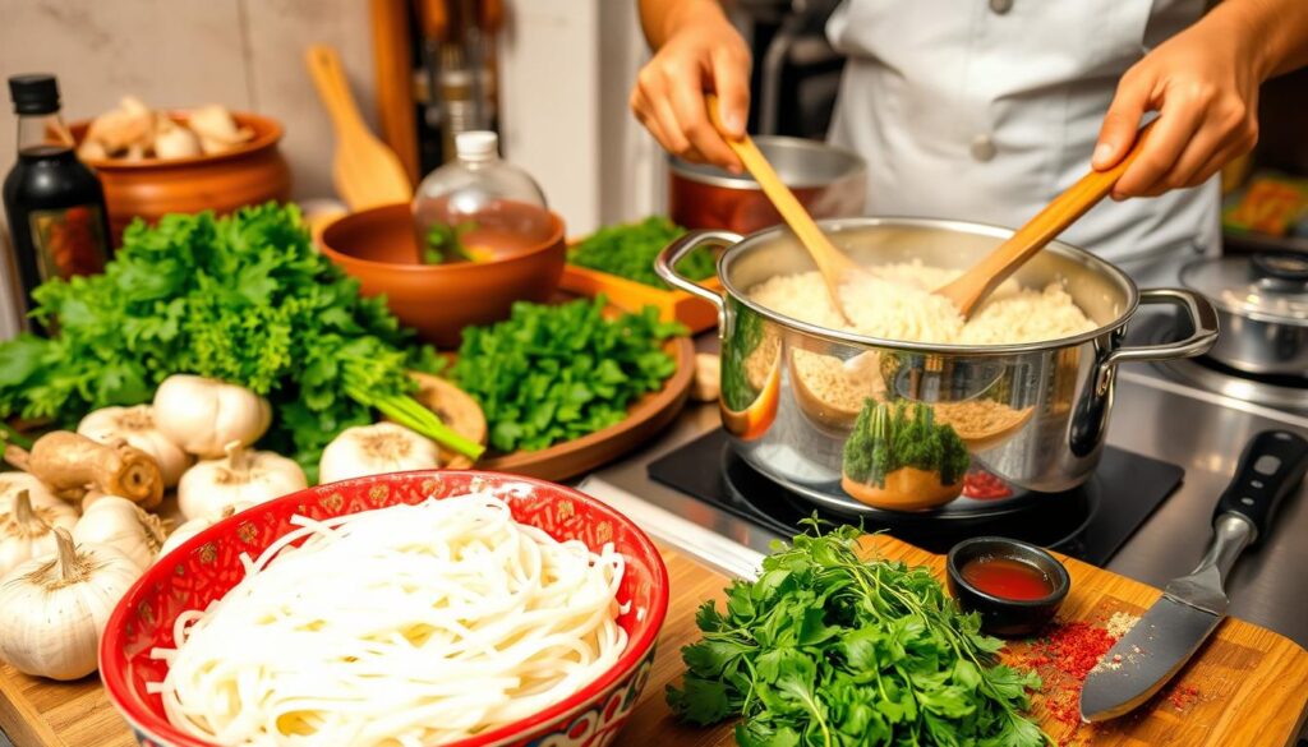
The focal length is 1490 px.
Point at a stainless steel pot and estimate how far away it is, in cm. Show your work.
Location: (959, 383)
Edges: (723, 353), (1202, 353)
Span in the image = 1202 - 723 = 479 px
Physical span ~ 28.6 cm
Depth = focal length * physical span / span in the image = 1490 * 28.6 / 479 = 89.0 cm
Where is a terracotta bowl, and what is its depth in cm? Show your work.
Location: (457, 281)
Edges: (325, 253), (562, 268)
Span in the image = sqrt((562 - 325)**2 + (268 - 253)**2) = 237 px
Physical span ~ 18.3 cm
Depth = focal length * physical span / span in the image = 1490 * 18.3 / 237 = 115.1 cm
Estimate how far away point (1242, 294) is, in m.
1.14
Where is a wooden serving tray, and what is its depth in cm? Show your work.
Location: (598, 439)
Edges: (478, 464), (690, 392)
Span in the image = sqrt((690 - 478)**2 + (464 - 392)**2) = 224 px
Physical span ~ 15.3 cm
Depth = focal length * physical span / span in the image = 1490 * 15.3 / 224 = 101.8 cm
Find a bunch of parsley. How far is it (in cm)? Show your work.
Location: (561, 369)
Edges: (465, 390), (685, 332)
Span in the image = sqrt((685 - 465)**2 + (390 - 332)**2) = 228 px
Physical span ~ 16.0 cm
Depth = focal length * physical span / span in the image = 1490 * 16.0 / 228 = 104.6 cm
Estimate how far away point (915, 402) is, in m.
0.86
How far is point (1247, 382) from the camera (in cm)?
112.2
